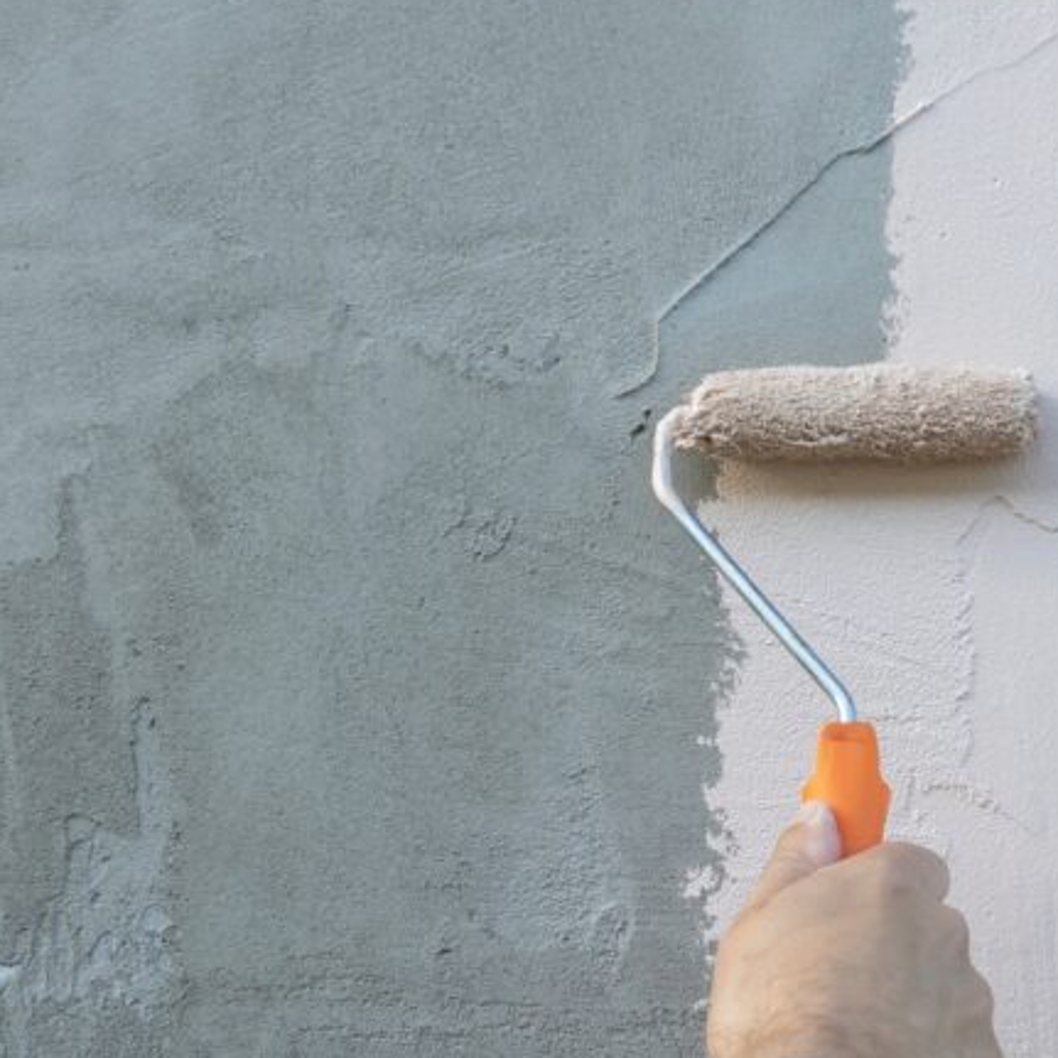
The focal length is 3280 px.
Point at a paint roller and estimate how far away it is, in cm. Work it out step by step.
Pixel: (838, 433)
Edge pixels: (843, 850), (853, 369)
Size in the image = √((853 − 843)² + (850 − 369)²) = 481 px
Actual size ≈ 23.0 cm
Distance = focal length × actual size ÷ size in the image = 3280 × 23.0 ÷ 481 = 156.8 cm
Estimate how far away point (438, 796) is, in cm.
160.1
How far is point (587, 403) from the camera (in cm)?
162.5
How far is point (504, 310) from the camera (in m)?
1.634
